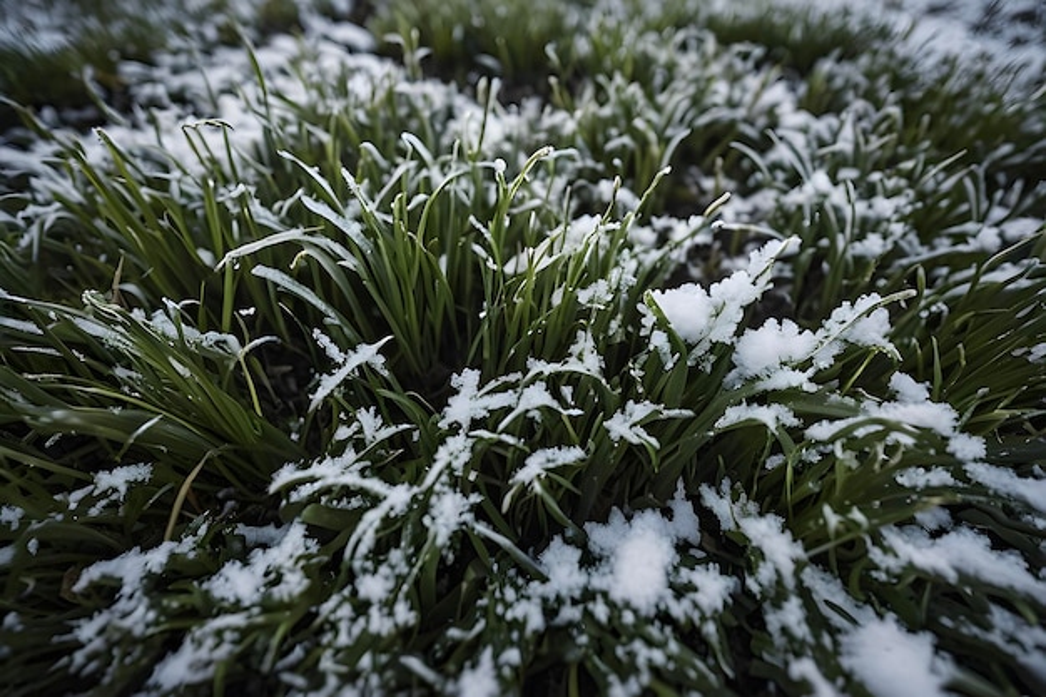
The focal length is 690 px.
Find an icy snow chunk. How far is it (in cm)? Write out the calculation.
Position in the image: (714, 303)
Opposite edges: (647, 335), (789, 241)
Size in the image = sqrt((789 - 647)**2 + (335 - 241)**2) = 170 px
Physical size ~ 6.5 cm
Distance from the camera = focal length * physical size / size in the image = 690 * 6.5 / 170 = 26.4 cm
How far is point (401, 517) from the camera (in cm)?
24.0
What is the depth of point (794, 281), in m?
0.34
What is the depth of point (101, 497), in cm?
25.5
